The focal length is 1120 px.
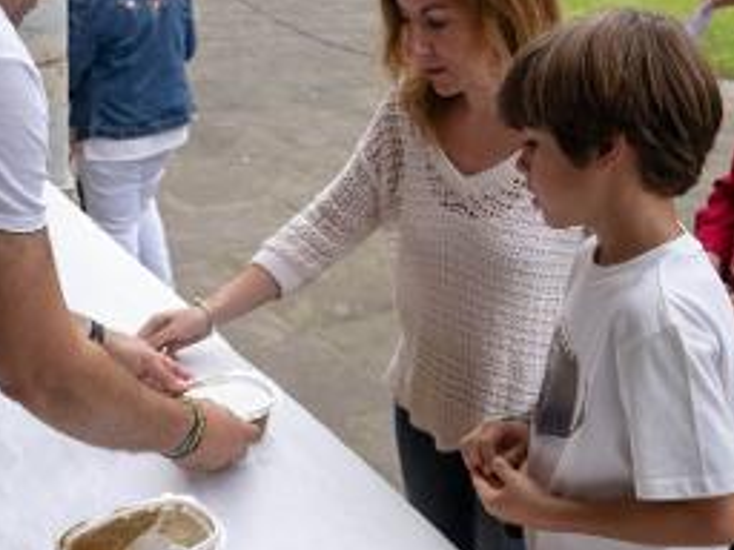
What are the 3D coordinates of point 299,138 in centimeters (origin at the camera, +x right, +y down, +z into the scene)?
(-44, -88, 722)

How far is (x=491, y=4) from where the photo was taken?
2.07m

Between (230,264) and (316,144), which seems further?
(316,144)

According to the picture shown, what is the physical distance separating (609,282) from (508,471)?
0.32 meters

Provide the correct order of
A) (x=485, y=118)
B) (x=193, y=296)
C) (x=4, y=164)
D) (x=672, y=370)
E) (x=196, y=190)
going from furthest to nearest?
(x=196, y=190), (x=193, y=296), (x=485, y=118), (x=672, y=370), (x=4, y=164)

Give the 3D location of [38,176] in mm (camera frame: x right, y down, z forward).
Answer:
(-401, -121, 1329)

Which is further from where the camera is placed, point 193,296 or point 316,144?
point 316,144

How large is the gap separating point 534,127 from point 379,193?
2.49 ft

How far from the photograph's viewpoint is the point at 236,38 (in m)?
9.63

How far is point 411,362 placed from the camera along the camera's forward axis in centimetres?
240

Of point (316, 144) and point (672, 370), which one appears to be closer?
point (672, 370)

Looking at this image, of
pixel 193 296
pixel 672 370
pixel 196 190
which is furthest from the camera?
pixel 196 190

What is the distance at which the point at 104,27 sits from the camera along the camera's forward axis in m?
4.10

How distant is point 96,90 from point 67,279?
68.3 inches

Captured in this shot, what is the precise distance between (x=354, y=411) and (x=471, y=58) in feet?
7.84

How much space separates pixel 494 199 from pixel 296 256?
46cm

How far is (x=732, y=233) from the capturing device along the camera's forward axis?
2.87 m

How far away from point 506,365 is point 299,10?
909 cm

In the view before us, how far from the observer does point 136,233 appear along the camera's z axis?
452cm

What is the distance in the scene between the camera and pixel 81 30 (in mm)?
4121

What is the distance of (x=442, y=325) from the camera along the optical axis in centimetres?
232

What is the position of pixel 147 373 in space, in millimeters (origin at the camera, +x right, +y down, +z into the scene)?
(-419, 190, 2119)

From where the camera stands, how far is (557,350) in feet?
6.12
